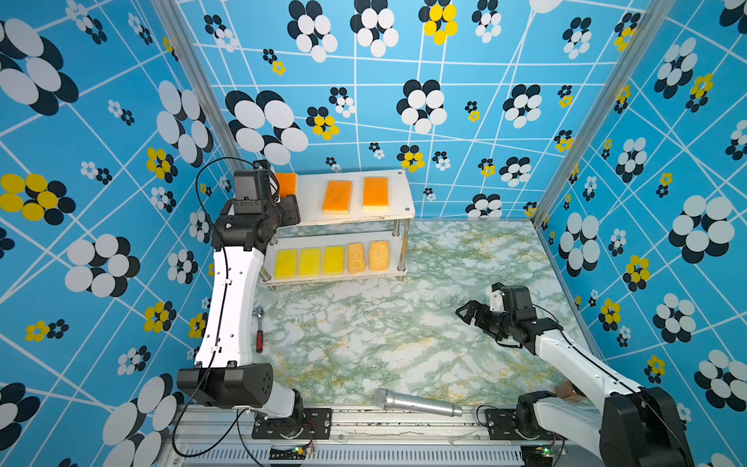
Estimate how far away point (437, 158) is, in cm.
105.5
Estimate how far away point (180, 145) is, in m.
0.768
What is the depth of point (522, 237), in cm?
116.0
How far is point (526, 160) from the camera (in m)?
1.043
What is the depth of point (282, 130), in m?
0.966
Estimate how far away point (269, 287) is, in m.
1.001
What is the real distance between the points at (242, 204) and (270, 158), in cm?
61.2
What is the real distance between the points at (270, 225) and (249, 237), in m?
0.065
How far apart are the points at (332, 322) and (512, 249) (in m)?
0.741
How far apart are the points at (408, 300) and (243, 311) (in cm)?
63.8
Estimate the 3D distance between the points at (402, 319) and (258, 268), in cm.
58.1
